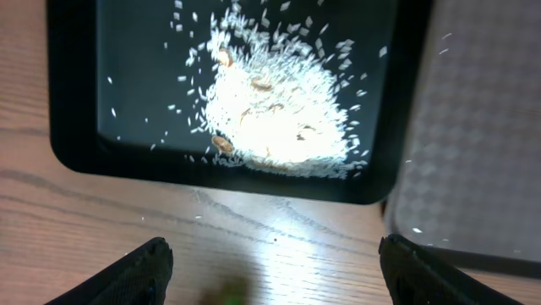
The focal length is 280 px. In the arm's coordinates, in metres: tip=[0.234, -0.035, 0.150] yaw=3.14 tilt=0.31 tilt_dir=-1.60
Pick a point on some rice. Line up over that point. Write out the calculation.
Rice: at (279, 119)
Spot straight below the gripper: (269, 165)
Error right in the image ≈ 0.008 m
Error up in the image ≈ 0.041 m
Image right, in the arm's axes = (cos(yaw), sin(yaw)) = (cos(3.14), sin(3.14)) = (-1.000, 0.002)
Image up, in the arm's axes = (-sin(yaw), cos(yaw)) = (-0.002, -1.000)
Move = error right × image right + error up × image up = 0.008 × (-1.000, 0.002) + 0.041 × (-0.002, -1.000) = (-0.008, -0.041) m
Target = tip + move = (0.234, -0.035) + (-0.008, -0.041) = (0.226, -0.076) m
Distance to move = √((-0.008)² + (-0.041)²) = 0.042 m
Already lined up (within 0.02 m)? 0.042 ≥ 0.02, so no
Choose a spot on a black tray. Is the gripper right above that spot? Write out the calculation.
Black tray: at (134, 51)
Spot straight below the gripper: (269, 165)
Error right in the image ≈ -0.117 m
Error up in the image ≈ 0.098 m
Image right, in the arm's axes = (cos(yaw), sin(yaw)) = (cos(3.14), sin(3.14)) = (-1.000, 0.002)
Image up, in the arm's axes = (-sin(yaw), cos(yaw)) = (-0.002, -1.000)
Move = error right × image right + error up × image up = -0.117 × (-1.000, 0.002) + 0.098 × (-0.002, -1.000) = (0.117, -0.098) m
Target = tip + move = (0.234, -0.035) + (0.117, -0.098) = (0.351, -0.133) m
Distance to move = √(0.117² + (-0.098)²) = 0.153 m
Lined up (within 0.02 m)? 0.153 ≥ 0.02, so no
